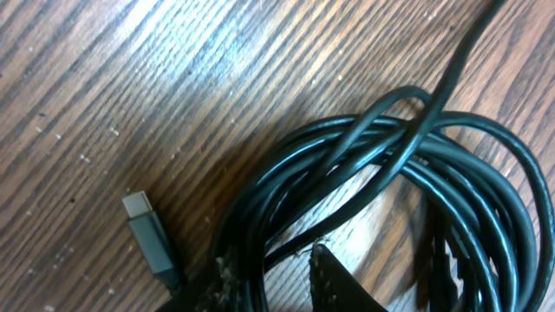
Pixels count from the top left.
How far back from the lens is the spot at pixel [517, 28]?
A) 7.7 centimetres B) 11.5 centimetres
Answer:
B) 11.5 centimetres
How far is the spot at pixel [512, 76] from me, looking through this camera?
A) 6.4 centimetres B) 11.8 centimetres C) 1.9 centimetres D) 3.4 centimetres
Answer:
B) 11.8 centimetres
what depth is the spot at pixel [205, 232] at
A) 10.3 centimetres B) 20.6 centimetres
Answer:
A) 10.3 centimetres
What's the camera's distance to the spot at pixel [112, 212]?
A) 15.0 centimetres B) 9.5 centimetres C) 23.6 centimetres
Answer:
B) 9.5 centimetres
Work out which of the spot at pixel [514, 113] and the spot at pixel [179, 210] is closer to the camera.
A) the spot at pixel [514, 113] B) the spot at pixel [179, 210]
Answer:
B) the spot at pixel [179, 210]
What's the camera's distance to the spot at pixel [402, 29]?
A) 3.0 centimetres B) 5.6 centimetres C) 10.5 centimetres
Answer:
C) 10.5 centimetres
